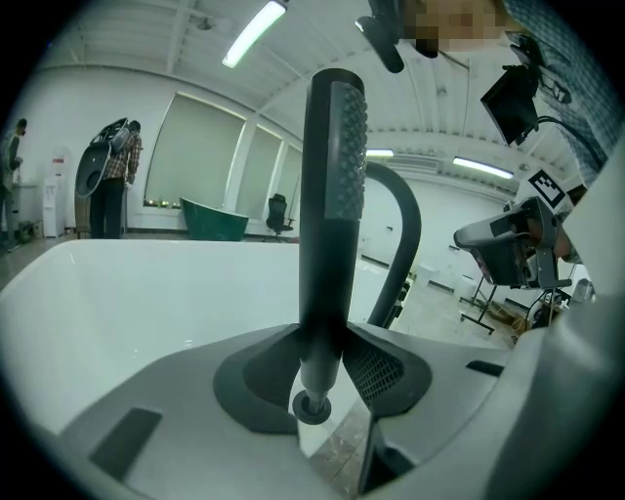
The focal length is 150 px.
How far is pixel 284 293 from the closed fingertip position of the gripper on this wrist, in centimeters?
87.7

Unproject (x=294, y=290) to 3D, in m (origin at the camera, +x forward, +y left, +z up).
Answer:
(0.994, 0.139, -0.287)

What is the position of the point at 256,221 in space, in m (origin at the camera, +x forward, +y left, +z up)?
(3.301, 1.365, 0.658)

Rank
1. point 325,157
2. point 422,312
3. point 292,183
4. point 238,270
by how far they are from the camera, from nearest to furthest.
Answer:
1. point 325,157
2. point 238,270
3. point 422,312
4. point 292,183

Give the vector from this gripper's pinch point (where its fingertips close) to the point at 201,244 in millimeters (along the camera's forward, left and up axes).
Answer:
(425, 484, 72)

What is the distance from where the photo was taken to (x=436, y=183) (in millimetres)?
2940

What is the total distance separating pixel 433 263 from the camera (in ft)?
10.30

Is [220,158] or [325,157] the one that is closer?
[325,157]

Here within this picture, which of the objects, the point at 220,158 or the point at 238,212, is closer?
the point at 220,158

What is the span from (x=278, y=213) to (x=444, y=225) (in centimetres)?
409.6

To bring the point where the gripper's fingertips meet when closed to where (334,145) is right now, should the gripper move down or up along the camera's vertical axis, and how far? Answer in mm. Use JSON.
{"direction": "up", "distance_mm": 135}

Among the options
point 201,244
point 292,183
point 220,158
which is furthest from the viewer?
point 292,183

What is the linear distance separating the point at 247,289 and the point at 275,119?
353.3 cm

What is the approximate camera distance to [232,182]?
2.66 meters

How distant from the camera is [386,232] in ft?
12.84

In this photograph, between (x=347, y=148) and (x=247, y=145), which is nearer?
(x=347, y=148)

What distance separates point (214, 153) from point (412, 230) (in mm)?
3454

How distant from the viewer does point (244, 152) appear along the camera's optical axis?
260.8cm

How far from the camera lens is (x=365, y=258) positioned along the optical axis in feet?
14.23

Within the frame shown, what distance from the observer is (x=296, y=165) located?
3.67 m

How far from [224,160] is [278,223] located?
5.849 ft

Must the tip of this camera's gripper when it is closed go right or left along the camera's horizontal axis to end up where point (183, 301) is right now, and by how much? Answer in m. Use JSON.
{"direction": "left", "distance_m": 0.558}

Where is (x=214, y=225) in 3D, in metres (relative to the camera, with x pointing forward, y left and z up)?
(2.108, 1.620, 0.390)

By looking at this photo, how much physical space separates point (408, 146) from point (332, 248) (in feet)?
12.52

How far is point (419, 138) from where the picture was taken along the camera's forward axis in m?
2.01

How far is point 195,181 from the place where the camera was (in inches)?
86.18

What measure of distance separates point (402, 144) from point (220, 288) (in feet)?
12.24
